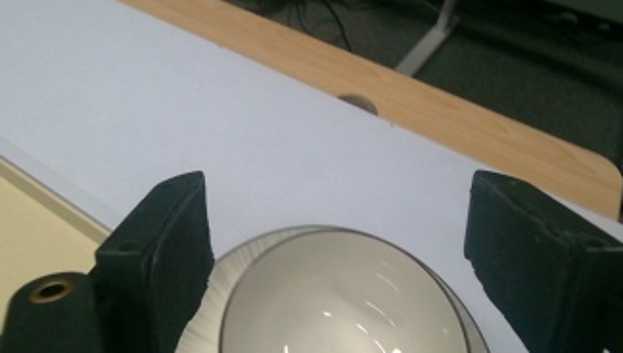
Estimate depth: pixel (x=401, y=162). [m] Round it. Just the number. 0.4
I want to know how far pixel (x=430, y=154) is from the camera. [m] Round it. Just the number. 0.4
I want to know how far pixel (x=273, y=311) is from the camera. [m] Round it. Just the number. 0.2
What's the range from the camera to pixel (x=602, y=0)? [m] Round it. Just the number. 1.3
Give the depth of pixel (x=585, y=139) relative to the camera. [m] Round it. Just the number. 1.4
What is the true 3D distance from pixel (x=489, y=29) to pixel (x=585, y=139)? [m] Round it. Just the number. 0.6
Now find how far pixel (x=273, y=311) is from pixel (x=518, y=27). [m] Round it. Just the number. 2.0
